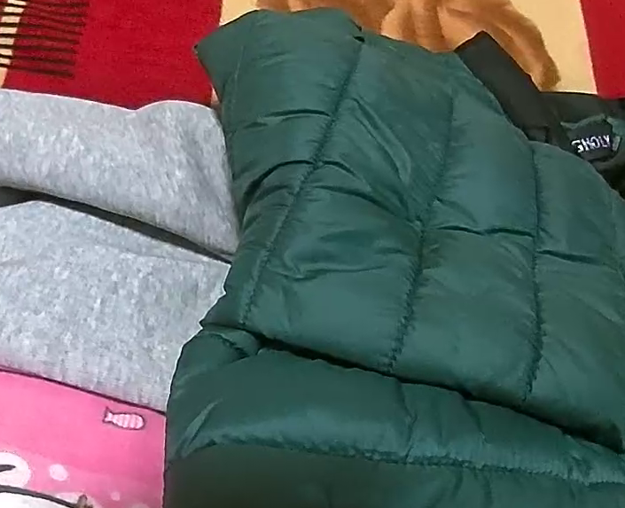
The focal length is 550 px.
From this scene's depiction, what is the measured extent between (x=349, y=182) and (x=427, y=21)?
0.214 metres

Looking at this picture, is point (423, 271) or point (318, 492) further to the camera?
point (423, 271)

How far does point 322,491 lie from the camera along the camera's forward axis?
11.8cm

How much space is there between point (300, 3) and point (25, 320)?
27.4 centimetres

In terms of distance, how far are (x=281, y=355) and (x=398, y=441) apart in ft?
0.146

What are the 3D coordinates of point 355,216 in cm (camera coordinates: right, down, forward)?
(1.5, -1.3, 19.1)

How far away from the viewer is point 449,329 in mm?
169

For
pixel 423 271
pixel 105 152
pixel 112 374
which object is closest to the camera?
pixel 112 374

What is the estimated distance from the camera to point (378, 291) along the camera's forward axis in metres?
0.176

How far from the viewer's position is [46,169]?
231 millimetres

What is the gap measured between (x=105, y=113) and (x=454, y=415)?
0.771ft

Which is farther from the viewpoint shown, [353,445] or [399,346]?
[399,346]

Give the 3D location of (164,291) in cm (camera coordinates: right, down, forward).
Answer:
(-5.7, 1.4, 20.5)

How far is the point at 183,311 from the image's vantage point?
0.204 m

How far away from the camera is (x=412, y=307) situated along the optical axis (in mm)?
174

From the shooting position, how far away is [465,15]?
1.142 ft

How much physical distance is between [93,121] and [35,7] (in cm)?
12.2

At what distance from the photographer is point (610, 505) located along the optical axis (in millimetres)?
137

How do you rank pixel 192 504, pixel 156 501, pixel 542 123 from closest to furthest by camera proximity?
pixel 192 504
pixel 156 501
pixel 542 123

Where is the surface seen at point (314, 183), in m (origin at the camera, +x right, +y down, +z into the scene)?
(0.001, -0.025, 0.194)

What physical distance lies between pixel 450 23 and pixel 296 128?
0.208 meters

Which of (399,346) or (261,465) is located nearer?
(261,465)

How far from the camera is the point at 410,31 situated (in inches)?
13.53
